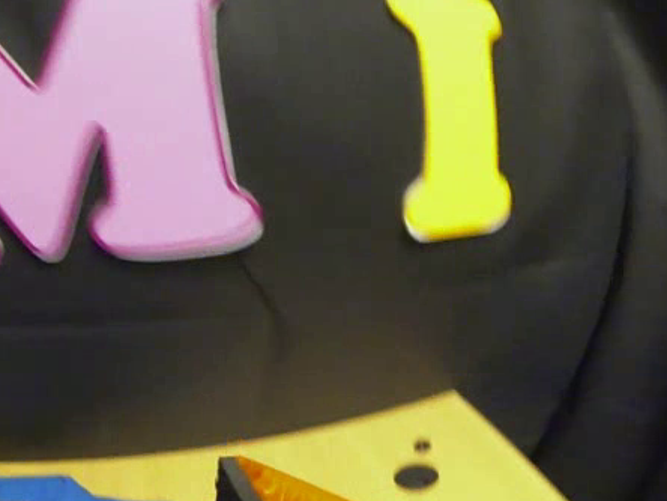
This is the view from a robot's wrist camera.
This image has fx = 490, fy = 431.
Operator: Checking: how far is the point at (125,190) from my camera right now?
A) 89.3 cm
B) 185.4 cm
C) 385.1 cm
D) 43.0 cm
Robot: D)
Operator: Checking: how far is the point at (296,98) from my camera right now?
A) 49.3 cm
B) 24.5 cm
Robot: A)
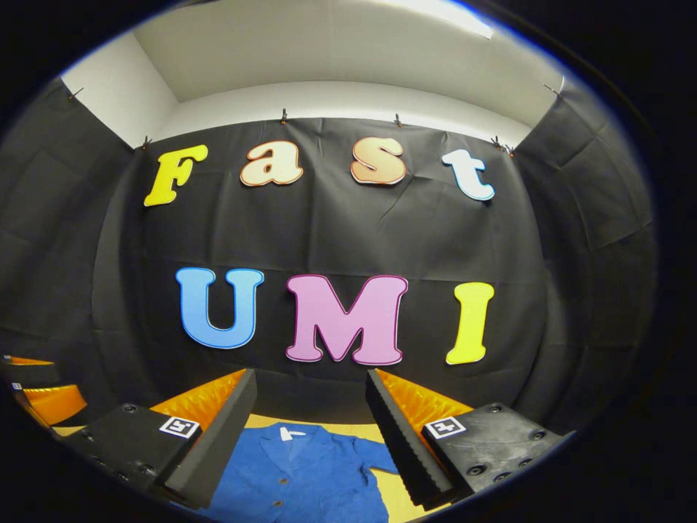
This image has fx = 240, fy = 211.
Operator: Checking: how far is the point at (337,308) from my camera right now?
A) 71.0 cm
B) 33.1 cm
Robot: A)
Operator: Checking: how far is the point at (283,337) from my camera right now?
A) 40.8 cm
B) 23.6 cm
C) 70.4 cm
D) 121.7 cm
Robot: C)
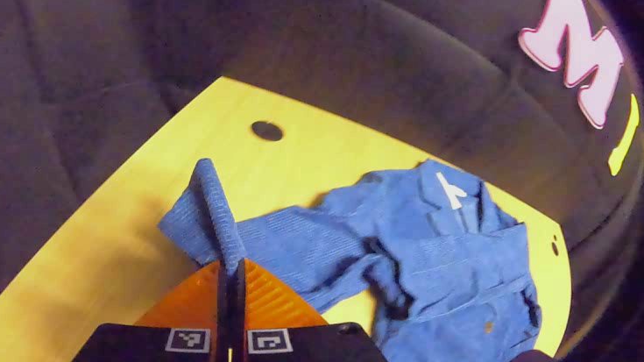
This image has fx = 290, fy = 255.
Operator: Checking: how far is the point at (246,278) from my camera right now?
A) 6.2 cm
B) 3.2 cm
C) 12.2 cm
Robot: C)
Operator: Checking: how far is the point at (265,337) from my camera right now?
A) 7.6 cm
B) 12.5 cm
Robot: A)
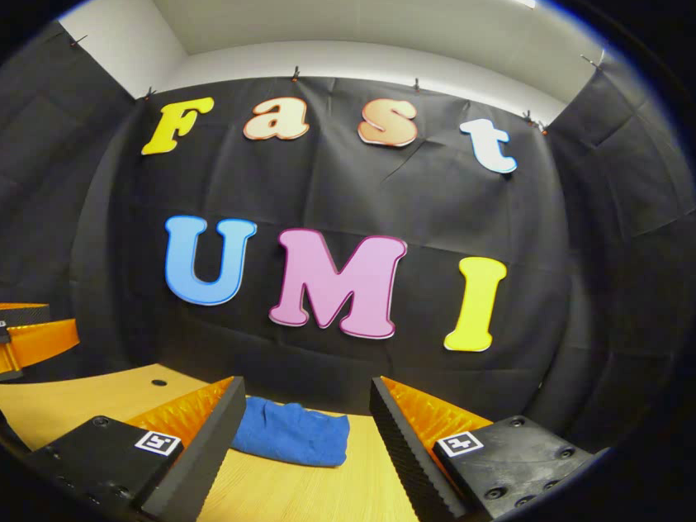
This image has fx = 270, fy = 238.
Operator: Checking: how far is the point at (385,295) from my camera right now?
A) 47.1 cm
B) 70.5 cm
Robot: B)
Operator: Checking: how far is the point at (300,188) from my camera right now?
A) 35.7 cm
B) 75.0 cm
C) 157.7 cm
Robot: B)
